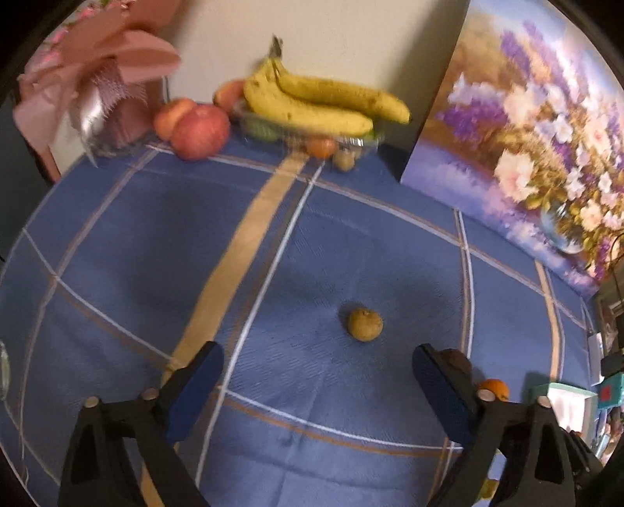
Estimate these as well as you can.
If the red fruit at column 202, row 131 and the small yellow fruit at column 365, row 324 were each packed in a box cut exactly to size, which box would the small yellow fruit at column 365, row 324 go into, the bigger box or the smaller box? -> The smaller box.
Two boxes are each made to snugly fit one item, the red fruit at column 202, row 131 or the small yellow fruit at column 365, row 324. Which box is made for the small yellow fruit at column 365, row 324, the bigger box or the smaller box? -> The smaller box.
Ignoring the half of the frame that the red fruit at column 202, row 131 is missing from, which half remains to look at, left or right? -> Left.
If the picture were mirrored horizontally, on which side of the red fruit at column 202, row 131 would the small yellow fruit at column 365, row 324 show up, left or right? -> Left.
